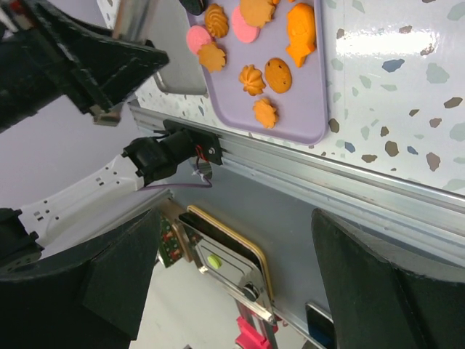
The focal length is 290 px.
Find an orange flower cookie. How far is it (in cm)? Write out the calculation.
Position in the image: (265, 112)
Endpoints: (256, 101), (274, 125)
Size in pixels = √((274 − 256)² + (125 − 101)²) = 30 px
Real size ≈ 4.2 cm
Depth = focal length × real size ÷ size in pixels = 290 × 4.2 ÷ 30 = 40.6 cm
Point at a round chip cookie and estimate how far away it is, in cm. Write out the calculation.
Position in the image: (278, 76)
Endpoints: (271, 59), (285, 91)
Size in pixels = √((285 − 271)² + (91 − 59)²) = 35 px
Real size ≈ 4.3 cm
Depth = focal length × real size ÷ size in pixels = 290 × 4.3 ÷ 35 = 35.6 cm
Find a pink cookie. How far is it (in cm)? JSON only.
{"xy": [245, 33], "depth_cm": 35.6}
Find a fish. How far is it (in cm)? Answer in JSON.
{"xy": [301, 17], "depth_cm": 28.3}
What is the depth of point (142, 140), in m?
0.554
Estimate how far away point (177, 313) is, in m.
2.410
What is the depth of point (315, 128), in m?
0.368
